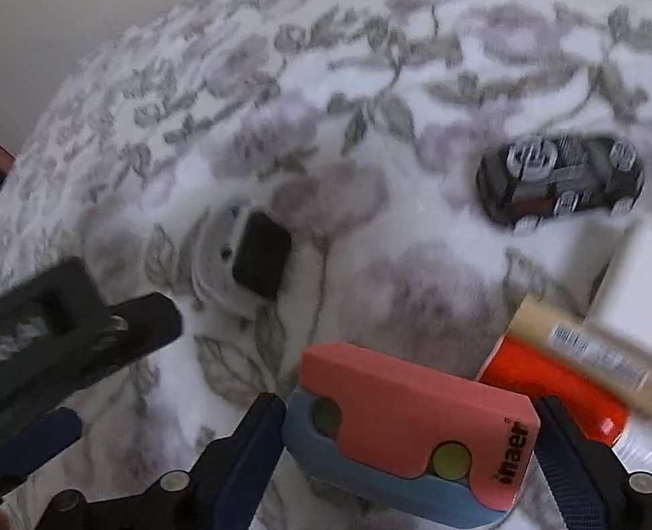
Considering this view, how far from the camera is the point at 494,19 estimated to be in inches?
8.28

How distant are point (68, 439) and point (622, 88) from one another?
334 millimetres

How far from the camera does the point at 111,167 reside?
325 millimetres

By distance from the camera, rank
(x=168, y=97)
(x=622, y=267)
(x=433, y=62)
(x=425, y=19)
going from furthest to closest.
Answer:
(x=168, y=97) → (x=425, y=19) → (x=433, y=62) → (x=622, y=267)

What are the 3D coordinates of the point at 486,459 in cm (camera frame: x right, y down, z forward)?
(3.7, 4.7, 8.6)

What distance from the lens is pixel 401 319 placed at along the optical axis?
163 millimetres

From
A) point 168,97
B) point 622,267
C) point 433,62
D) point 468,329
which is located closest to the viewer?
point 622,267

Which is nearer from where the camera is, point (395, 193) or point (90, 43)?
point (395, 193)

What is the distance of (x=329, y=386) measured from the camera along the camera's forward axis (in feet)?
0.36

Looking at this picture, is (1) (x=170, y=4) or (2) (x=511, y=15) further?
(1) (x=170, y=4)

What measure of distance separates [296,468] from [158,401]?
0.09 m

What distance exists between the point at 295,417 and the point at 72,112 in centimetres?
55.1

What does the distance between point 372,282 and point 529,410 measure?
3.80 inches

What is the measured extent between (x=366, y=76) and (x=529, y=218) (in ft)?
0.45

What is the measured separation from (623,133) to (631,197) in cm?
4.1

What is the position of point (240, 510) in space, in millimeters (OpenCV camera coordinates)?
(-21, 52, 78)

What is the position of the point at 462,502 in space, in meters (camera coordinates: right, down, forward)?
(0.032, 0.060, 0.087)

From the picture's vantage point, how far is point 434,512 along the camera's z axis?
0.296 ft

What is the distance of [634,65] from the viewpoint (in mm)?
158

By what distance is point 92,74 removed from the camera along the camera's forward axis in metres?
0.49

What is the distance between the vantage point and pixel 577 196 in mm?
137

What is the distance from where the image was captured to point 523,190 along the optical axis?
13.9cm

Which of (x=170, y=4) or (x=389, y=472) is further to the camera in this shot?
(x=170, y=4)
